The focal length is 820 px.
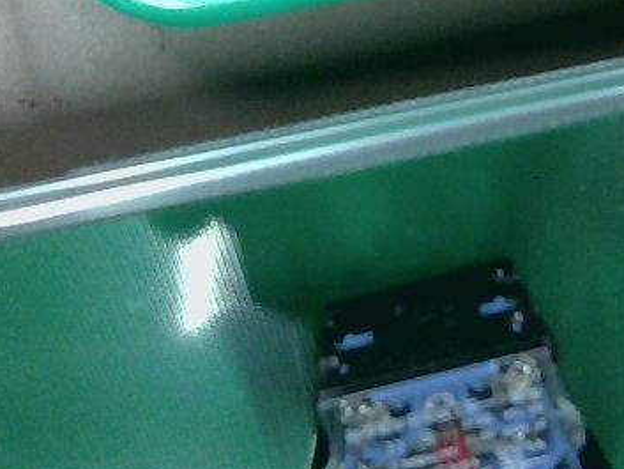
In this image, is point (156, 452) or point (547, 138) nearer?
point (547, 138)

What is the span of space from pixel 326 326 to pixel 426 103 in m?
0.04

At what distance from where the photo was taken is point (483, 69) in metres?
0.19

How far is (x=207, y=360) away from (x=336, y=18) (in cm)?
8.2

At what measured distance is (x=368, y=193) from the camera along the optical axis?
14.2cm

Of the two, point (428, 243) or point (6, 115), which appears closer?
point (428, 243)

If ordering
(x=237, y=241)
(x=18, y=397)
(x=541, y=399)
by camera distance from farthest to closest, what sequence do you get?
(x=18, y=397)
(x=237, y=241)
(x=541, y=399)

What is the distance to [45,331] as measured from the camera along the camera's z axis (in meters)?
0.17

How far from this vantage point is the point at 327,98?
196 millimetres

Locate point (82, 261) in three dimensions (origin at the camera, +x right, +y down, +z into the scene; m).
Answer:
(-0.045, 0.005, 0.167)

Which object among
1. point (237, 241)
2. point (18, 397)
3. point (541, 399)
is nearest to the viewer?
point (541, 399)

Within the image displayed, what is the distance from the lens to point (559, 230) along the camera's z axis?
0.15m

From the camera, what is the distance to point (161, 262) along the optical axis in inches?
6.65

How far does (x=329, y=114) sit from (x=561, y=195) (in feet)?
0.22

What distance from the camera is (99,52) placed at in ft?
0.63

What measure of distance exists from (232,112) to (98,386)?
68mm

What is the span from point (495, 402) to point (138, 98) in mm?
115

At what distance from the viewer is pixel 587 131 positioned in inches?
5.49

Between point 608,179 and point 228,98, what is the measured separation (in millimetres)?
92

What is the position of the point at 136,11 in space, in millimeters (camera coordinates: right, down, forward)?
(-34, -44, 164)

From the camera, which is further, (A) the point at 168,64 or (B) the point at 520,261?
(A) the point at 168,64

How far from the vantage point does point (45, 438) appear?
0.18m

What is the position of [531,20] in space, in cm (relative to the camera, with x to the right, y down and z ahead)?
(5.2, -5.1, 18.8)
